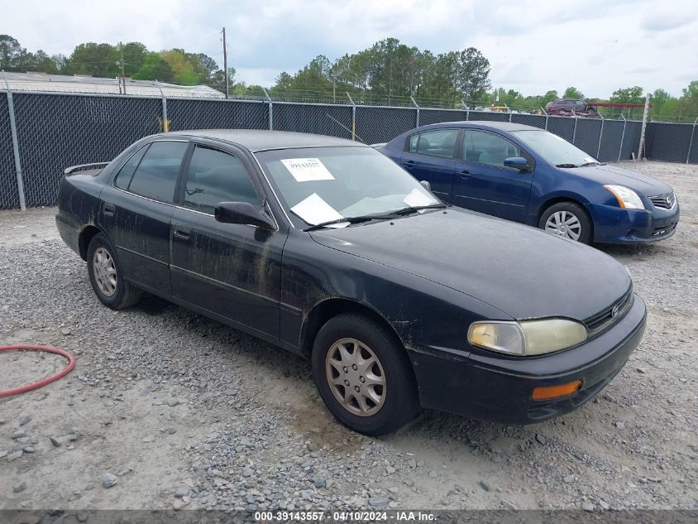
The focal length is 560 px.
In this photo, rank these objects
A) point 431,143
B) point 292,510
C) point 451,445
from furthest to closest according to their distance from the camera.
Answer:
point 431,143, point 451,445, point 292,510

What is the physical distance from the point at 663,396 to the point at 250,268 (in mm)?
2808

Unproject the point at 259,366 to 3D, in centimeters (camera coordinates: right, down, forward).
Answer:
(-64, 74, 397)

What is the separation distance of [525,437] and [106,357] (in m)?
2.91

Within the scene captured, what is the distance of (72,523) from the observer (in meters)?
2.44

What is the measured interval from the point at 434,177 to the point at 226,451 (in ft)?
19.0

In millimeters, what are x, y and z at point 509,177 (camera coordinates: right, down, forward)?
(2126, -1115, 7389)

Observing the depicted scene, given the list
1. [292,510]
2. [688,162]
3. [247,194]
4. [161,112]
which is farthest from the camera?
[688,162]

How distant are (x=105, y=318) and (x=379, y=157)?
2665 mm

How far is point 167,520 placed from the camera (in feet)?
8.13

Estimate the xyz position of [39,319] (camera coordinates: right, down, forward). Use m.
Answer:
(-2.60, 0.49, 4.69)

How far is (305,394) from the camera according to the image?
3592 mm

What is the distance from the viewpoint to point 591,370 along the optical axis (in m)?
2.74

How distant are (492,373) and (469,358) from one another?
0.13 metres

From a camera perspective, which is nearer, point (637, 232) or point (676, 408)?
point (676, 408)

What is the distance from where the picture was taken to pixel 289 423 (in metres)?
3.25

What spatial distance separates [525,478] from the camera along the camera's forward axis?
2812 millimetres

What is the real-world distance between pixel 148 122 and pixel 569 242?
924cm

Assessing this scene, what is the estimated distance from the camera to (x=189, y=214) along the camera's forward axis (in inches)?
156

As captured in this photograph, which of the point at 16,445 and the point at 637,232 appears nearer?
the point at 16,445

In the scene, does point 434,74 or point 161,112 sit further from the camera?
point 434,74

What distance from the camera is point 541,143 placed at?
7721mm

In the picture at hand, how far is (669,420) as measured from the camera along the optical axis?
338 centimetres
